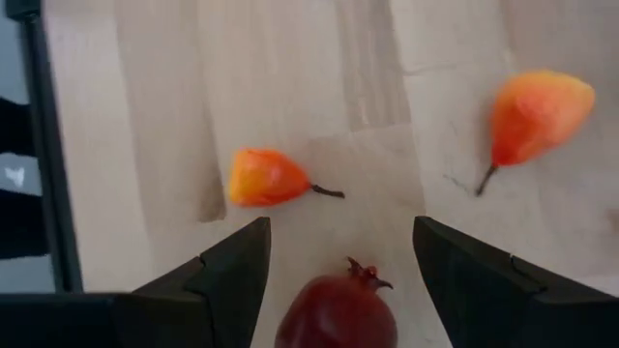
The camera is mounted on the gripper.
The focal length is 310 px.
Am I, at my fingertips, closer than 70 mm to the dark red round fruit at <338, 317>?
Yes.

